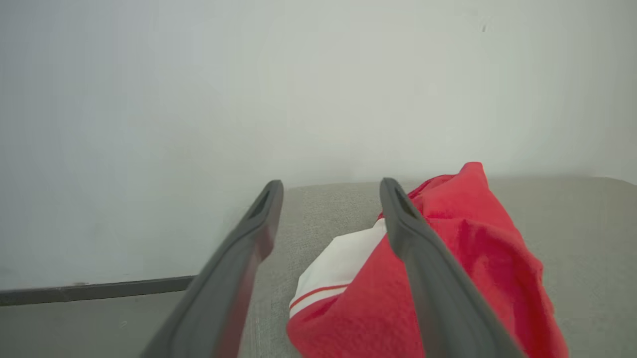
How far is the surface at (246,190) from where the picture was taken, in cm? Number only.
44.9

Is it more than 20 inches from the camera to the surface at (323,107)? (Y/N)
N

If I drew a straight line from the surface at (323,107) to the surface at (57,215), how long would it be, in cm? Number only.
48.0

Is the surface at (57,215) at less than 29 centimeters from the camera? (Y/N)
N

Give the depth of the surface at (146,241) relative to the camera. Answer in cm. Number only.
48.0

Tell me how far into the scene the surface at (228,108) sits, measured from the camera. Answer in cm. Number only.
34.6

